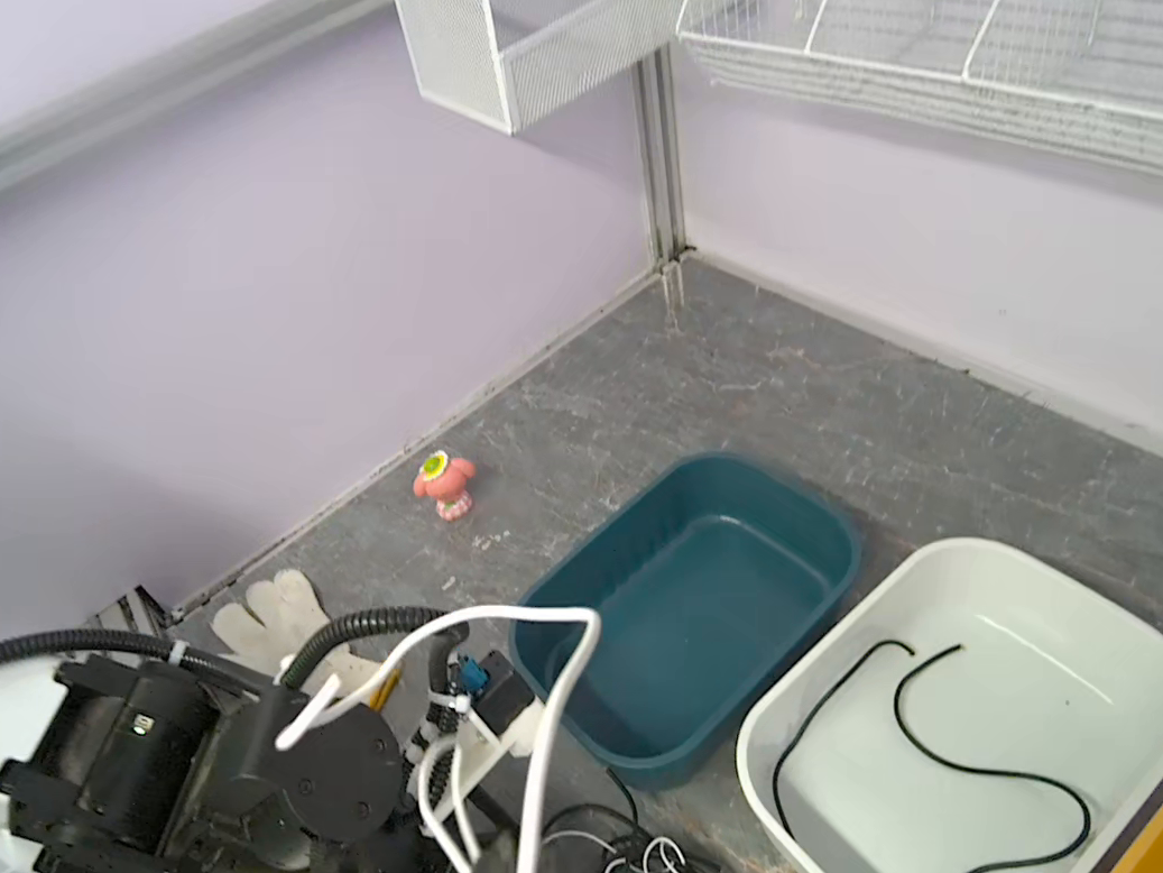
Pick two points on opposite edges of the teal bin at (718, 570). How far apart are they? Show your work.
Real size: about 24.5 cm
Opposite edges: (568, 729), (795, 482)
Apparent size = sqrt((795 - 568)^2 + (729 - 482)^2) = 335 px
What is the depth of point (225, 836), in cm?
33.8
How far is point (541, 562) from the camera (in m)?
0.669
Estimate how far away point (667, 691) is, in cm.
55.4
